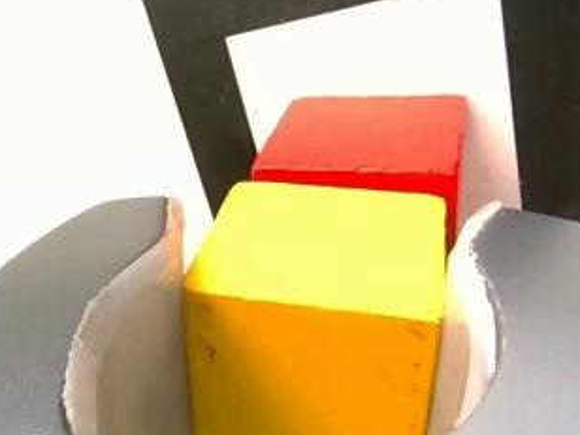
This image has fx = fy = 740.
range to the spot at x=537, y=409: 7 centimetres
Distance (the spot at x=38, y=153, the yellow cube at x=319, y=330): 14 centimetres
distance to the red cube at x=368, y=144 minus distance to the yellow cube at x=319, y=330: 5 centimetres
true distance the red cube at x=368, y=144 to the spot at x=253, y=315: 6 centimetres
z offset the spot at x=253, y=315 from the spot at x=550, y=409: 3 centimetres
distant one of the spot at x=558, y=307, the spot at x=221, y=375: the spot at x=221, y=375
